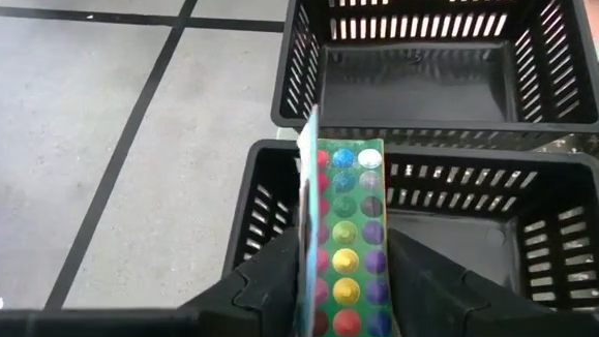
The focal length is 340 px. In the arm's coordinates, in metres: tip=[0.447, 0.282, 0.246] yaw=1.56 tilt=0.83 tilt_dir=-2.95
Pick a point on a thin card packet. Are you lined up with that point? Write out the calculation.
Thin card packet: at (347, 247)
Where the gripper would land if lowered vertically: (343, 246)
Error right in the image ≈ 0.003 m
Error up in the image ≈ -0.005 m
Image right, in the arm's axes = (cos(yaw), sin(yaw)) = (cos(1.56), sin(1.56)) = (0.011, 1.000)
Image up, in the arm's axes = (-sin(yaw), cos(yaw)) = (-1.000, 0.011)
Move = error right × image right + error up × image up = 0.003 × (0.011, 1.000) + (-0.005) × (-1.000, 0.011) = (0.005, 0.003) m
Target = tip + move = (0.447, 0.282) + (0.005, 0.003) = (0.452, 0.285) m
Length of the move = √(0.005² + 0.003²) = 0.006 m
Lined up (within 0.02 m)? 0.006 < 0.02, so yes
